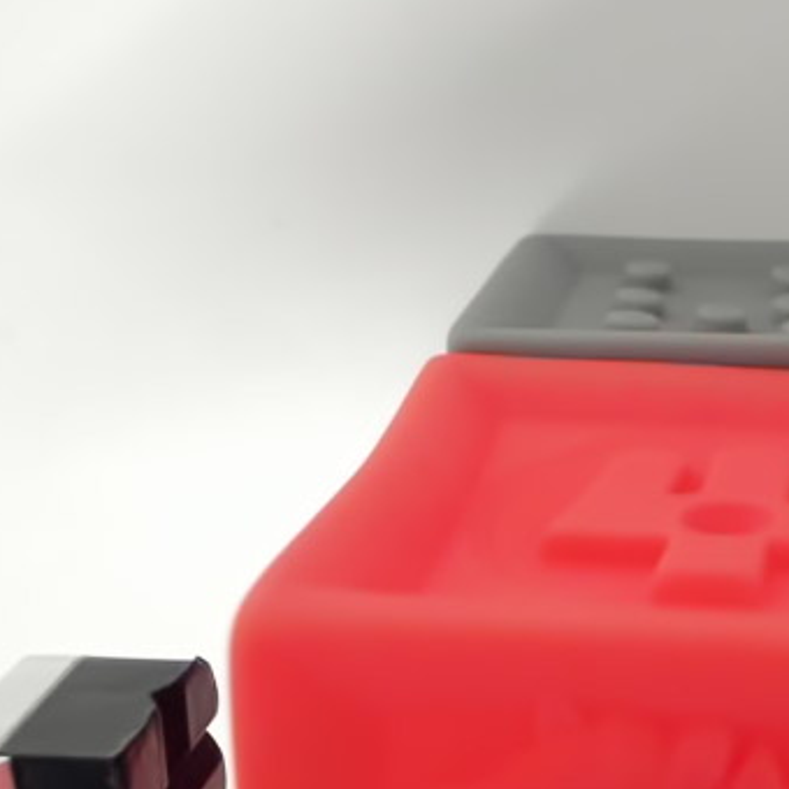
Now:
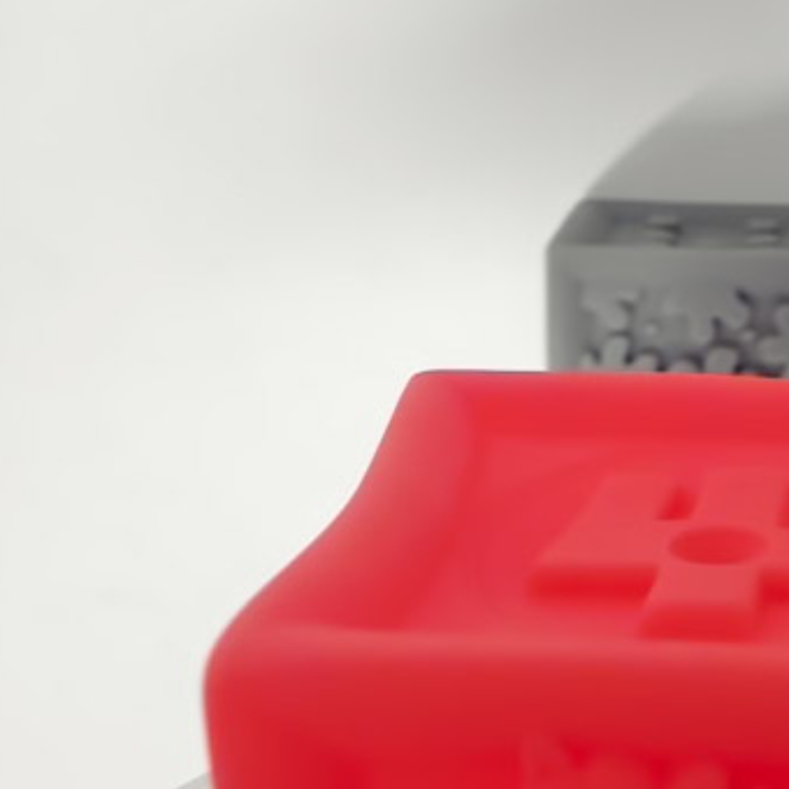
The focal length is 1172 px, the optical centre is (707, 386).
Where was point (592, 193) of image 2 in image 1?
[541, 229]
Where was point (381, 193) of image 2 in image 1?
[235, 230]
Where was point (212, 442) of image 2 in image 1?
[10, 579]
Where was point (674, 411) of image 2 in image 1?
moved
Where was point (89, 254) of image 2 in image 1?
out of view
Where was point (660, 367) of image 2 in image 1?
hidden
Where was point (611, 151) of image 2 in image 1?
[569, 168]
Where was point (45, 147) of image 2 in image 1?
out of view
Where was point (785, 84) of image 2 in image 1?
out of view
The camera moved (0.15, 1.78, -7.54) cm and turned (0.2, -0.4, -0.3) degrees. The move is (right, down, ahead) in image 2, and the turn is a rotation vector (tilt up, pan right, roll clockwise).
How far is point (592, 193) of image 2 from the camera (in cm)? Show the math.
Match in image 1: (541, 229)
Lens distortion: small
Corrected for the turn = (541, 229) rotated by (-0.2, 0.4, 0.3) degrees = (550, 232)
Shift in x = 550 − 592 = -42 px
Pixels from centre = 550 − 707 = -157 px
Depth = (focal length × move right − pixels from centre × move ahead) ÷ shift = (1172 × 0.15 − (-157) × (-7.54)) ÷ (-42) = (175.8 − 1183.78) ÷ (-42) = -1007.98 ÷ (-42) = 24.0 cm
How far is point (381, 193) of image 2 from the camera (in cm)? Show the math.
Match in image 1: (235, 230)
Lens distortion: small
Corrected for the turn = (235, 230) rotated by (-0.2, 0.4, 0.3) degrees = (246, 232)
Shift in x = 246 − 381 = -135 px
Pixels from centre = 246 − 707 = -461 px
Depth = (focal length × move right − pixels from centre × move ahead) ÷ shift = (1172 × 0.15 − (-461) × (-7.54)) ÷ (-135) = (175.8 − 3475.94) ÷ (-135) = -3300.14 ÷ (-135) = 24.4 cm
